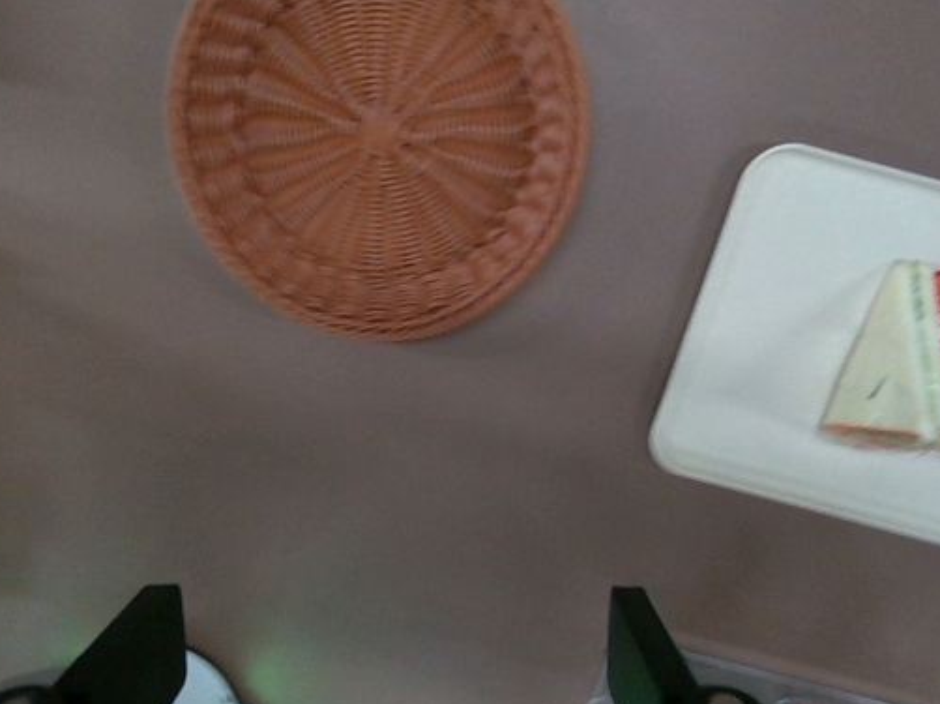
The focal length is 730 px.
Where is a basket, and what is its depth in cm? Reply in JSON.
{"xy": [379, 117], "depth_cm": 53.0}
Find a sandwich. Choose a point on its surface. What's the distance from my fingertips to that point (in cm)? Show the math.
Where the fingertips would meet: pixel (402, 598), depth ≈ 16.3 cm
Sandwich: pixel (901, 362), depth ≈ 54.5 cm
Ahead = object depth - fingertip depth = 54.5 - 16.3 = 38.2 cm
Right of the fingertips ≈ 34.8 cm
Down from the fingertips ≈ -5.5 cm
Straight-line distance = √(ahead² + right² + down²) = √(38.2² + 34.8² + (-5.5)²) = 52.0 cm
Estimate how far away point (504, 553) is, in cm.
63.7
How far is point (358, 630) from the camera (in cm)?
67.6
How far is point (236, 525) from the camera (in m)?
0.656
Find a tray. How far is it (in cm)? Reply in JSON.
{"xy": [789, 358], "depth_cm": 56.3}
